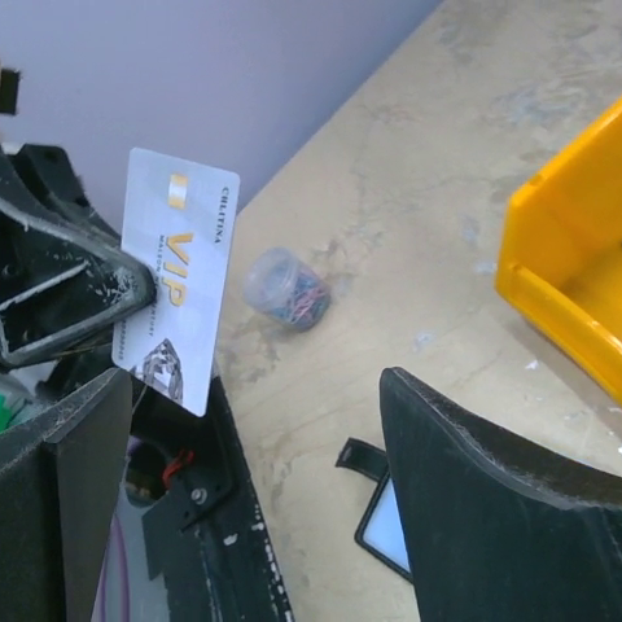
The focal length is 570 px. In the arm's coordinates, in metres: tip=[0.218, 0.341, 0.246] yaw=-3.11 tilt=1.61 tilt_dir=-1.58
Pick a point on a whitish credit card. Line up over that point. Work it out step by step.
Whitish credit card: at (183, 193)
Spot straight below the gripper: (571, 577)
Offset right in the picture ≈ -0.011 m
Offset up in the picture ≈ 0.067 m
Picture right, in the arm's axes = (cos(yaw), sin(yaw)) = (cos(-3.11), sin(-3.11)) = (-1.000, -0.032)
Picture up, in the arm's axes = (-sin(yaw), cos(yaw)) = (0.032, -1.000)
Move = offset right × picture right + offset up × picture up = -0.011 × (-1.000, -0.032) + 0.067 × (0.032, -1.000) = (0.013, -0.067) m
New position = tip + move = (0.218, 0.341) + (0.013, -0.067) = (0.231, 0.274) m
Length of the move = √(0.013² + (-0.067)²) = 0.068 m
Lined up before moving (within 0.02 m)? 0.068 ≥ 0.02, so no
